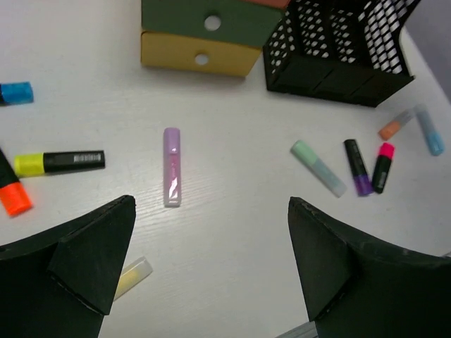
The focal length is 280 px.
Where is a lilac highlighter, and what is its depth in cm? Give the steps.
Location: (172, 176)
Edges: (172, 127), (172, 207)
Apparent size = 207 - 127 = 80 px
Physical size ≈ 11.8 cm
Depth = focal length * physical size / apparent size = 280 * 11.8 / 80 = 41.3 cm
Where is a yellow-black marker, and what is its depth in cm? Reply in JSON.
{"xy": [60, 162], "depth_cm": 35.3}
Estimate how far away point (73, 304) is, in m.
0.09
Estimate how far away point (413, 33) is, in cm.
73.3
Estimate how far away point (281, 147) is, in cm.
47.4
